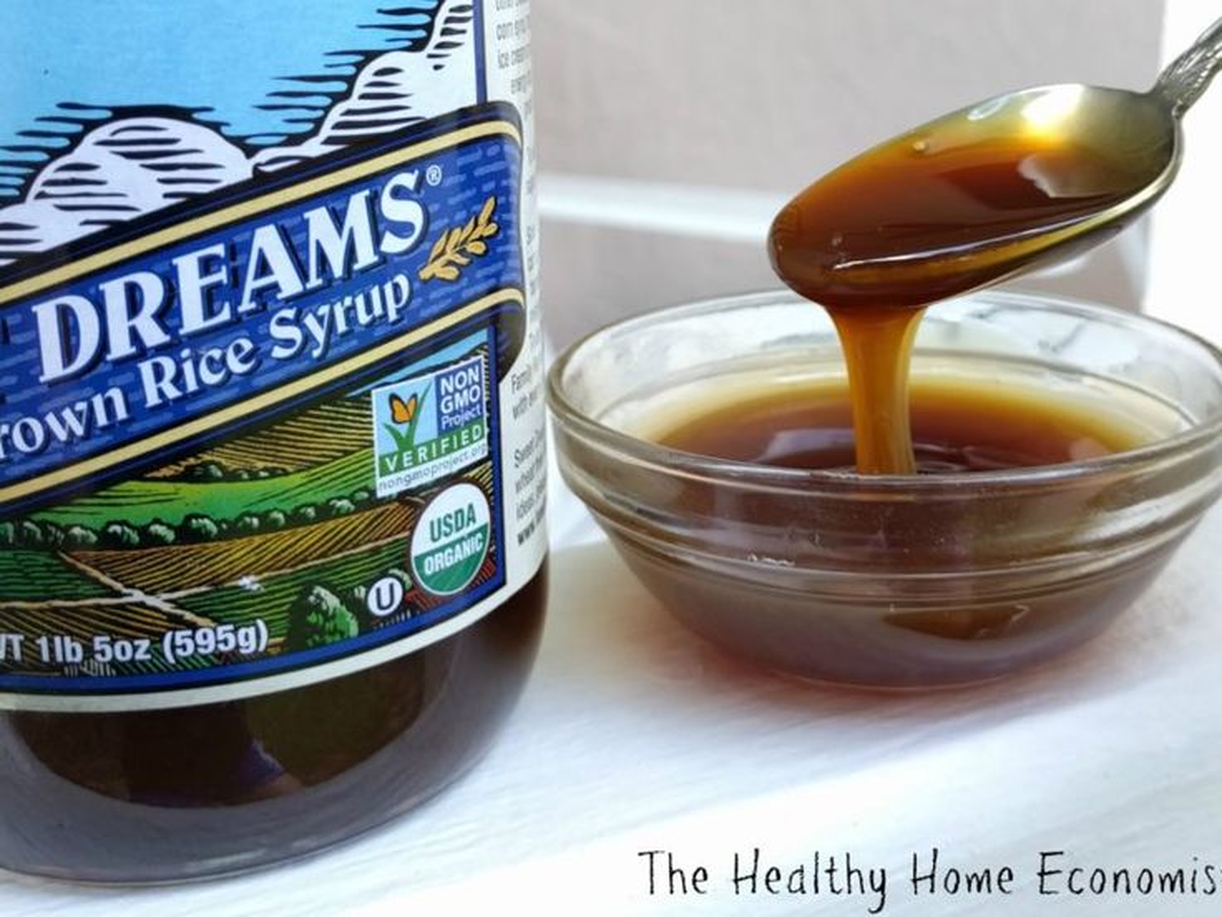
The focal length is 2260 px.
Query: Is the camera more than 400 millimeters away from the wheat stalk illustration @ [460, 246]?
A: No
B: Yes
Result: A
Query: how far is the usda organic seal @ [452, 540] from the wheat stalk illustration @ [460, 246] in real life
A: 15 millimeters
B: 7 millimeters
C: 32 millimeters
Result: C
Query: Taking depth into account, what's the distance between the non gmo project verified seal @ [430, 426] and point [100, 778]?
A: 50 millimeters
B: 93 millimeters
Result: A
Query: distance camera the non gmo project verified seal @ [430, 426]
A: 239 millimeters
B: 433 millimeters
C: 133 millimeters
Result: A
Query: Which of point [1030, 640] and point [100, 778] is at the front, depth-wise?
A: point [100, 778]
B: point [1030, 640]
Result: A
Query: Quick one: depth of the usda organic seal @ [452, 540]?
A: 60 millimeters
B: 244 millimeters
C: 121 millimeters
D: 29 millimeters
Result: B
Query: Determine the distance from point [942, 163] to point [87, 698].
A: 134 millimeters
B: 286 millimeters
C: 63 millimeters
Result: A
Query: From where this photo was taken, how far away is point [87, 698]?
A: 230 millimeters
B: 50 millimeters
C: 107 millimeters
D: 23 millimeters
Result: A
